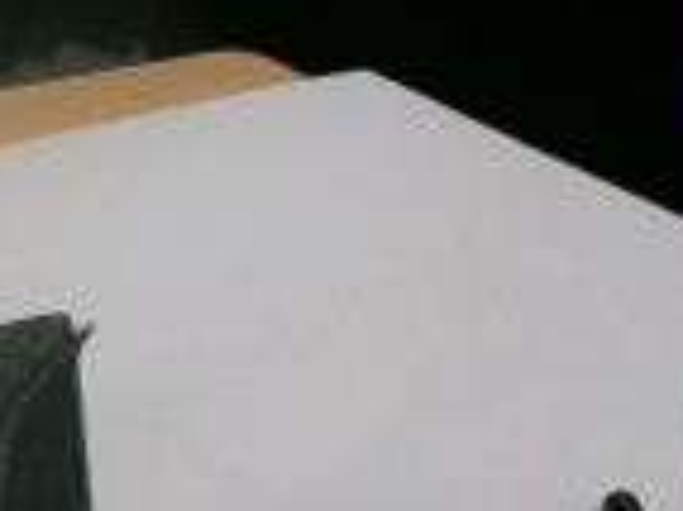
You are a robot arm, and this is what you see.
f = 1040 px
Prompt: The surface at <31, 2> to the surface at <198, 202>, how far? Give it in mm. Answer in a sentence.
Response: I get 2049 mm.

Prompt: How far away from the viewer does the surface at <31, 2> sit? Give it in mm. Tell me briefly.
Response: Somewhere near 2341 mm.

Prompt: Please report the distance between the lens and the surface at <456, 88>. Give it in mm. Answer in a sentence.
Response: The camera is 1493 mm from the surface at <456, 88>.

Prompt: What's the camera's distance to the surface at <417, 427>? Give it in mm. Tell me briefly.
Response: About 345 mm.

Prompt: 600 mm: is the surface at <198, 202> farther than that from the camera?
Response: no

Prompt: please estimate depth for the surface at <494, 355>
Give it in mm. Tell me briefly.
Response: 392 mm or so.

